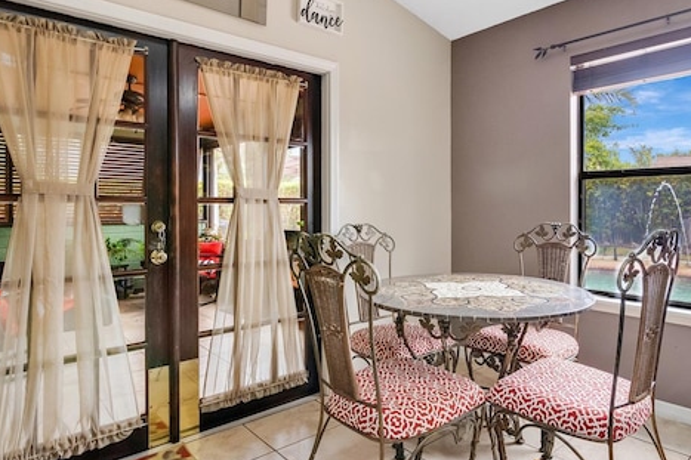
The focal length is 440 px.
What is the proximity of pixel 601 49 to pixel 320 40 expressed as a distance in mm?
1800

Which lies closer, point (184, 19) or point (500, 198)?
point (184, 19)

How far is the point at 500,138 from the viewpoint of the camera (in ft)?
10.7

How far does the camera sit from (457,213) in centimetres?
359

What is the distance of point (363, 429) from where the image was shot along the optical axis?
5.12ft

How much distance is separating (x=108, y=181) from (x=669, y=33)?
3137mm

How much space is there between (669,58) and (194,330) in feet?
10.2

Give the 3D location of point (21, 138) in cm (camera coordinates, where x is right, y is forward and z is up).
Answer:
(-134, 196, 38)

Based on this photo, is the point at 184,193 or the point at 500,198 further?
the point at 500,198

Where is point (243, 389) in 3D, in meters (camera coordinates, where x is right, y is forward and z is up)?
(-0.57, 2.56, -0.92)

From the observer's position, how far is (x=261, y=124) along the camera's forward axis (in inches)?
103

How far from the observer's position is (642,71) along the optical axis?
2.51 meters

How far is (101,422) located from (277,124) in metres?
1.77

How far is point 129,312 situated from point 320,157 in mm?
1405

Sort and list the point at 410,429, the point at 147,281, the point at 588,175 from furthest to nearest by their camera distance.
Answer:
the point at 588,175 → the point at 147,281 → the point at 410,429

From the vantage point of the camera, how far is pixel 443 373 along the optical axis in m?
1.82

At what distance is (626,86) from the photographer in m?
2.66

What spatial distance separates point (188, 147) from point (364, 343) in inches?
55.5

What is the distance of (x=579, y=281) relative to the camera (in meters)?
2.92

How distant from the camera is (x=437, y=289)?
2098mm

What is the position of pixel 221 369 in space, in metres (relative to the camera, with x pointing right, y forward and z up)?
(-0.68, 2.51, -0.78)

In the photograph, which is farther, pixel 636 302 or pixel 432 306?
pixel 636 302

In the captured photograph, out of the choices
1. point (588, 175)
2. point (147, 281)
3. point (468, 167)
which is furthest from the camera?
point (468, 167)
